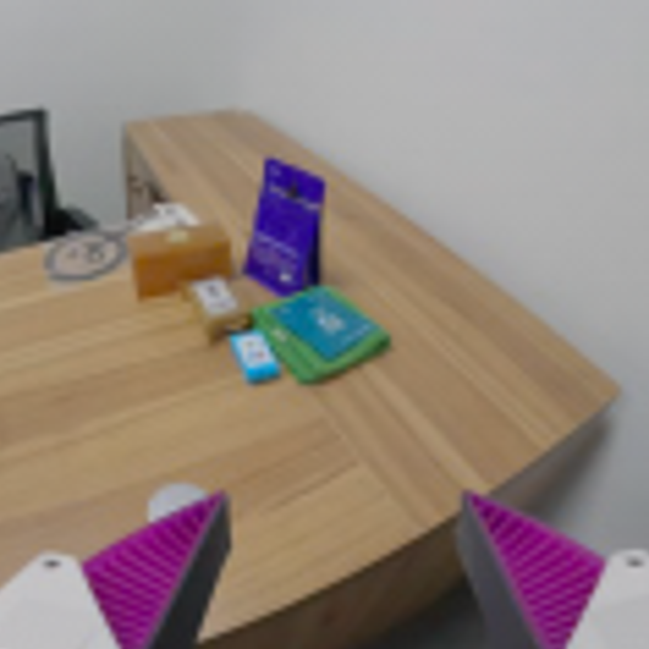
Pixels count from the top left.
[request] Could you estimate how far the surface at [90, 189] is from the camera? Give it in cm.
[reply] Its depth is about 182.7 centimeters.
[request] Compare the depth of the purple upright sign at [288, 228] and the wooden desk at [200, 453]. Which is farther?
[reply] My answer is the purple upright sign.
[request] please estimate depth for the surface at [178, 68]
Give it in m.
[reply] The camera is 1.720 meters from the surface at [178, 68].
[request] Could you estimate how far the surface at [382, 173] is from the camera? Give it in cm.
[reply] 115.9 centimeters, roughly.
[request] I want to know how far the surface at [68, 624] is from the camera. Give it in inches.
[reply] Its depth is about 2.9 inches.
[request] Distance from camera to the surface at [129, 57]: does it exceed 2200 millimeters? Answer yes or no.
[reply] no
